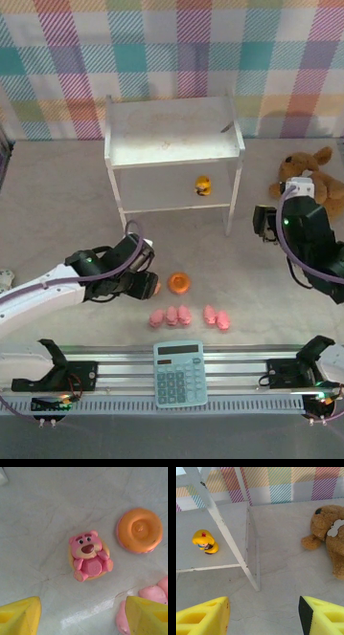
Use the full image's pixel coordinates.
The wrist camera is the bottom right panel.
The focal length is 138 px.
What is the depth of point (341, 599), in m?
0.353
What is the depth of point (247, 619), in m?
0.360
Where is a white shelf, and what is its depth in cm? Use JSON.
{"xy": [180, 554], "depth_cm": 30.4}
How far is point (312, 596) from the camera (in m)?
0.368
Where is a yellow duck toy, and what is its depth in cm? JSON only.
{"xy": [205, 542], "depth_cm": 25.9}
